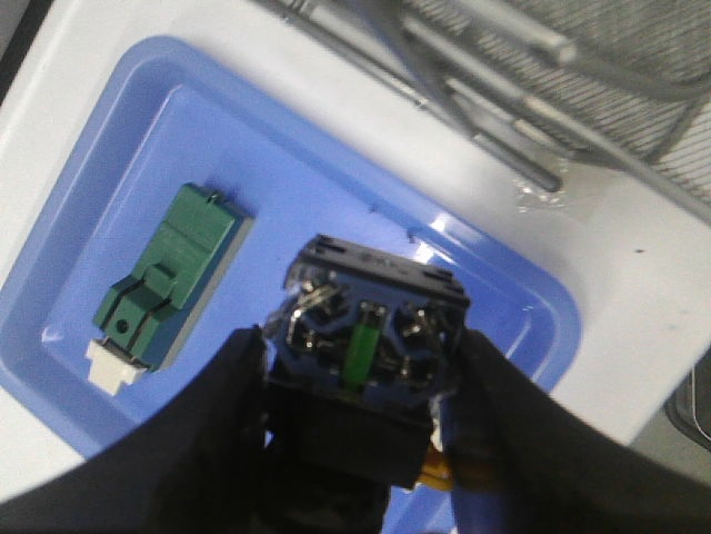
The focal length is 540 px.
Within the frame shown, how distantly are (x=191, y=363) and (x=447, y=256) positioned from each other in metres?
0.191

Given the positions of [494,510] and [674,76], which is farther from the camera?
[674,76]

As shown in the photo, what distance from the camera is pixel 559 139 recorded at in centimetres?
25.1

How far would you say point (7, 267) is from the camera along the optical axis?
1.345ft

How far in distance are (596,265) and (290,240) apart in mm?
186

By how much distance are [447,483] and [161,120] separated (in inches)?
12.99

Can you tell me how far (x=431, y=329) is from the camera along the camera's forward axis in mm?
107

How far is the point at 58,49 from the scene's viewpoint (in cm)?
39.4

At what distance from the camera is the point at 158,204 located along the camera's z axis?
0.377 m

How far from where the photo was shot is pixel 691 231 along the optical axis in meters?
0.303

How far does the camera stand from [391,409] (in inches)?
4.16

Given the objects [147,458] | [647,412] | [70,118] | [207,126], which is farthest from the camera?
[70,118]

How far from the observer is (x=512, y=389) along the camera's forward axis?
0.093 meters

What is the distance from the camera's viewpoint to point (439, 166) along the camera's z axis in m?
0.334

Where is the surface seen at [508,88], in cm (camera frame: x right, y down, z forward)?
(5.6, -5.6, 20.1)

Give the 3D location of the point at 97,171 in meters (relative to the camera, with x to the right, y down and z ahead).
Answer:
(-0.172, -0.047, 0.364)

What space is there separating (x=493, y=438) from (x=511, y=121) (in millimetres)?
198

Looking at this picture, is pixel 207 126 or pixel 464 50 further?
pixel 207 126

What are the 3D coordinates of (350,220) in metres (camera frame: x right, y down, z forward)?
(-0.004, -0.014, 0.344)

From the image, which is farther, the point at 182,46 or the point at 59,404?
the point at 59,404

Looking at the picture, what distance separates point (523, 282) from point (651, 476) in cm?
23.3

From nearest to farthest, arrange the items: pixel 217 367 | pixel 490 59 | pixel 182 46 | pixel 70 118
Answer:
pixel 217 367, pixel 490 59, pixel 182 46, pixel 70 118

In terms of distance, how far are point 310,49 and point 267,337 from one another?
0.279m
